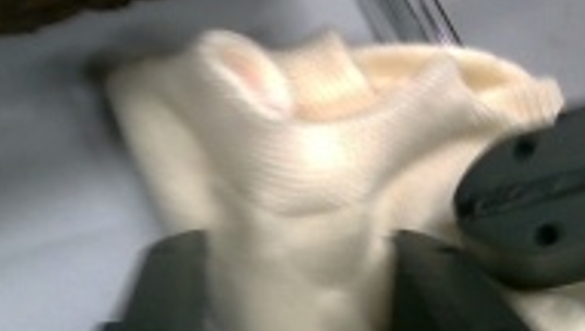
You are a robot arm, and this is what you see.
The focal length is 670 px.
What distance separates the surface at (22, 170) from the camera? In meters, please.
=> 0.106 meters
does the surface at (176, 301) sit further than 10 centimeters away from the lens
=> no
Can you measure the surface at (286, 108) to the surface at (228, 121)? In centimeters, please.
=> 0.8 centimeters
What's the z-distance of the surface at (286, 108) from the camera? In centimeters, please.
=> 9.0 centimeters
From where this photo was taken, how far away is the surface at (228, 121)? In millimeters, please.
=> 87 millimeters
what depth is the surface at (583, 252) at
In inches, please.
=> 3.2 inches
